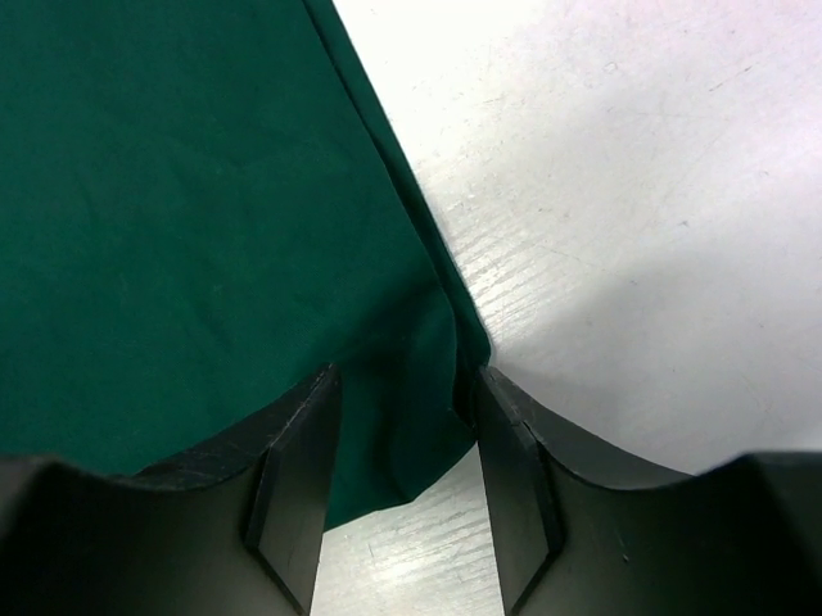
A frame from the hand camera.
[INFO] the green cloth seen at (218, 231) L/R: left
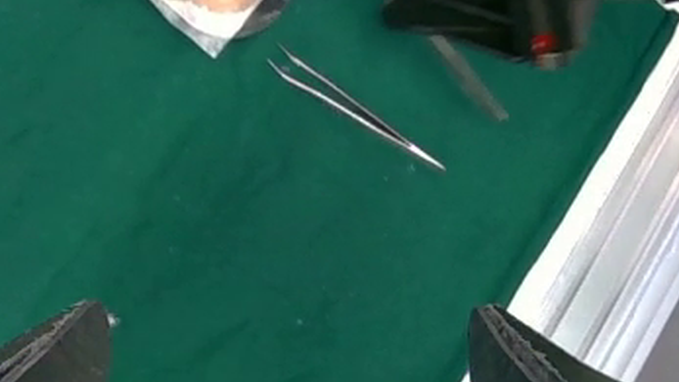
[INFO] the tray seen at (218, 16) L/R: left
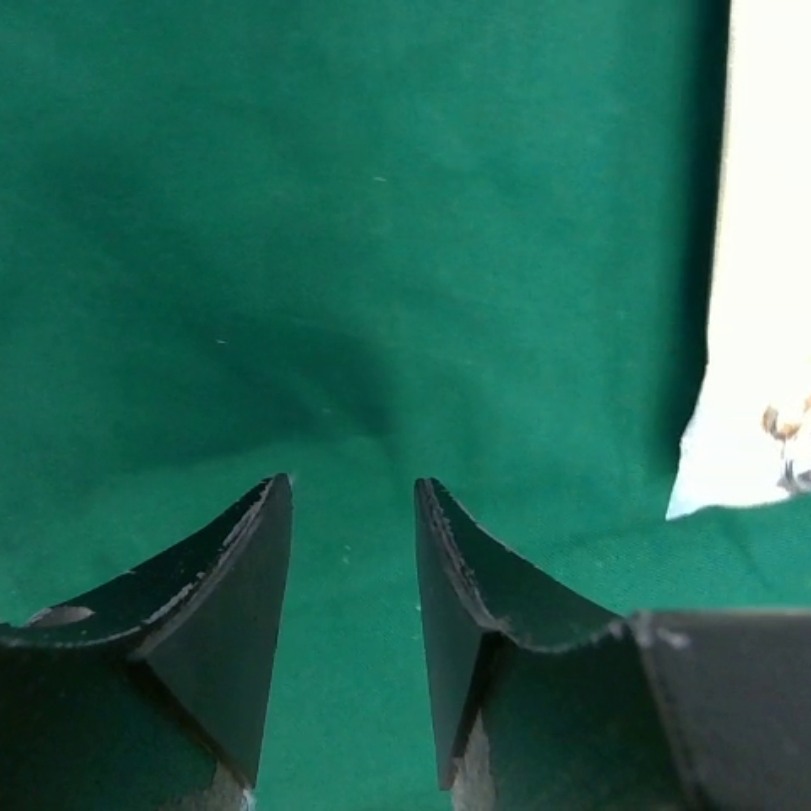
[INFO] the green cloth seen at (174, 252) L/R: left
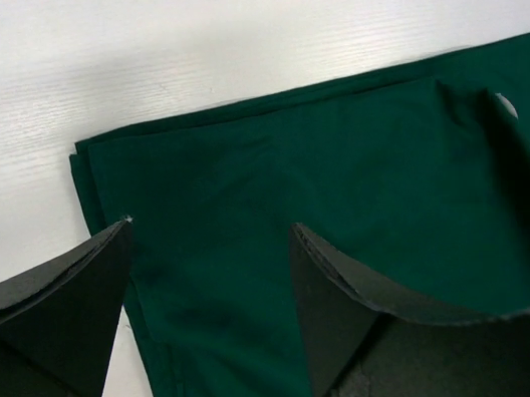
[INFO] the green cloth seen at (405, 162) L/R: right
